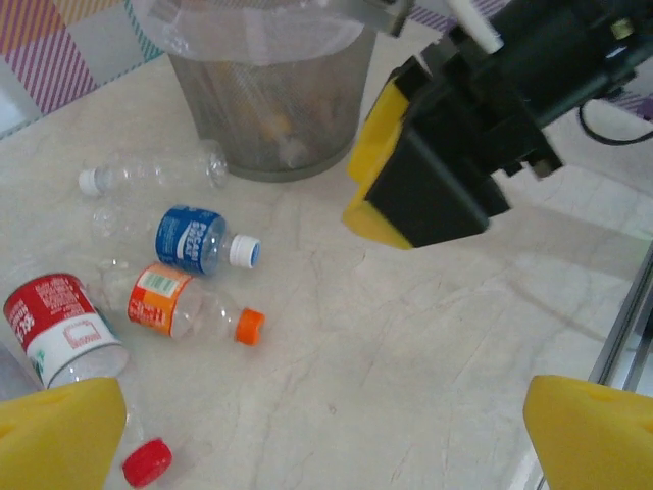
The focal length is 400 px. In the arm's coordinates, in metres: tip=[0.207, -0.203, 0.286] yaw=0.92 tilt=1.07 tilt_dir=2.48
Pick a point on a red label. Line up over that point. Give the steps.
Red label: at (53, 298)
Going straight down, the gripper lands at: (315, 487)
Error right in the image ≈ -0.220 m
Error up in the image ≈ 0.132 m
Image right, in the arm's axes = (cos(yaw), sin(yaw)) = (cos(0.92), sin(0.92)) = (0.606, 0.796)
Image up, in the arm's axes = (-sin(yaw), cos(yaw)) = (-0.796, 0.606)
Move = error right · image right + error up · image up = -0.220 · (0.606, 0.796) + 0.132 · (-0.796, 0.606) = (-0.238, -0.095) m
Target = tip + move = (0.207, -0.203) + (-0.238, -0.095) = (-0.031, -0.298) m
Distance to move = √((-0.238)² + (-0.095)²) = 0.256 m
Lined up before the move (within 0.02 m)? 0.256 ≥ 0.02, so no
